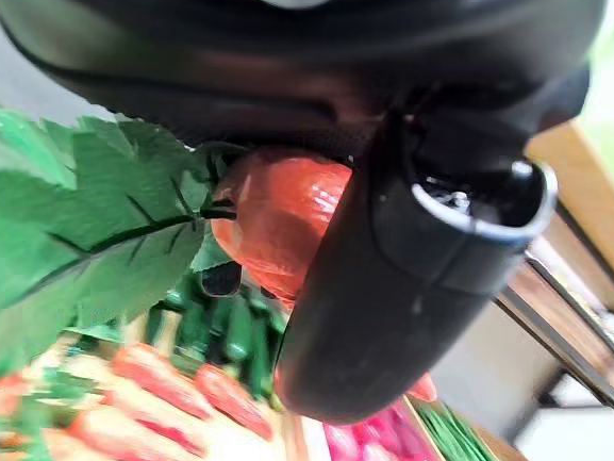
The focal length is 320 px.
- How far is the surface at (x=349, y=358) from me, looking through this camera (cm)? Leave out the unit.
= 6.4
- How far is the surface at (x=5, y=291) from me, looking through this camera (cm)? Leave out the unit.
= 6.7
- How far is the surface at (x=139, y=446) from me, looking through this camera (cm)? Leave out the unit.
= 26.9
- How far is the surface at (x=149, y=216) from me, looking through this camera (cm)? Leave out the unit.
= 8.8
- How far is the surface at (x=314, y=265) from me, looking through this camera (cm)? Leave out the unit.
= 6.8
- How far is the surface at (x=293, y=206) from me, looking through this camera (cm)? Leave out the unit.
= 8.3
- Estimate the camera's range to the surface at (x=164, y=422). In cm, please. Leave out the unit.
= 30.6
